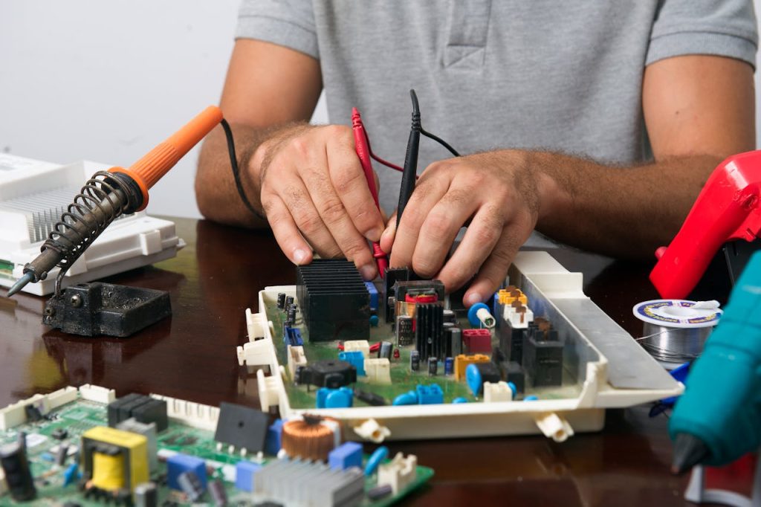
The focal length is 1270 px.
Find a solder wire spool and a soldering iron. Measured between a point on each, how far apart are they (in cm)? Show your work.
Solder wire spool: at (675, 328), depth ≈ 88.8 cm
Soldering iron: at (113, 199), depth ≈ 97.4 cm
Difference in the image plane ≈ 42.1 cm
Depth difference = 97.4 − 88.8 = 8.6 cm
Total distance = √(difference in the image plane² + depth difference²) = √(42.1² + 8.6²) = 43.0 cm
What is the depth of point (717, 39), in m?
1.356
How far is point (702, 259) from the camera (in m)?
0.994
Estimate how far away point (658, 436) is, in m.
0.786
